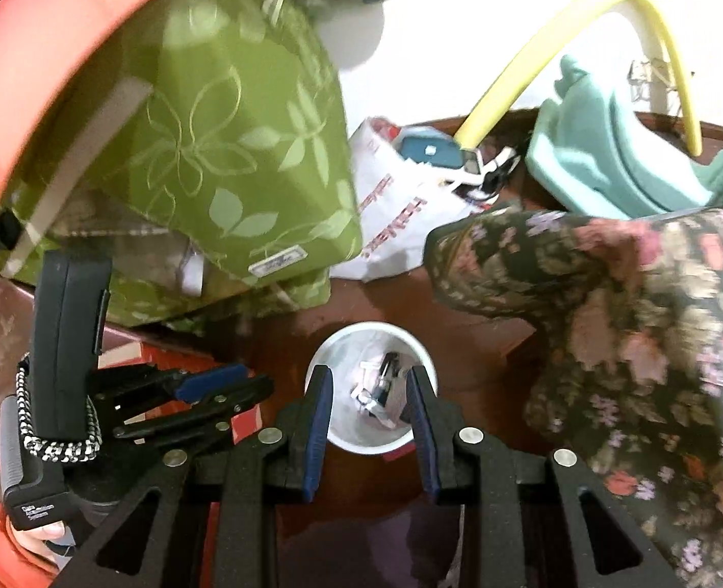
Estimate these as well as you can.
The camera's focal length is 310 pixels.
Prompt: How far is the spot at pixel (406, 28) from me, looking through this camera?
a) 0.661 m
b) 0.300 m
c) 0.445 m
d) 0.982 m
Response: c) 0.445 m

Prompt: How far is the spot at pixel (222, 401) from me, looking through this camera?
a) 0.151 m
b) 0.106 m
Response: a) 0.151 m

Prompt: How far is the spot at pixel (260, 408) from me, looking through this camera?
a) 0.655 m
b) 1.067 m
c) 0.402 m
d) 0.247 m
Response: a) 0.655 m

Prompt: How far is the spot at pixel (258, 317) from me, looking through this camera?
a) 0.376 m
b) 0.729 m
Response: b) 0.729 m

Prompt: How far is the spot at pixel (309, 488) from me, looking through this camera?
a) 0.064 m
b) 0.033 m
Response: a) 0.064 m

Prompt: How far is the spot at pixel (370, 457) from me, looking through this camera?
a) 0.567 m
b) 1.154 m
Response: a) 0.567 m

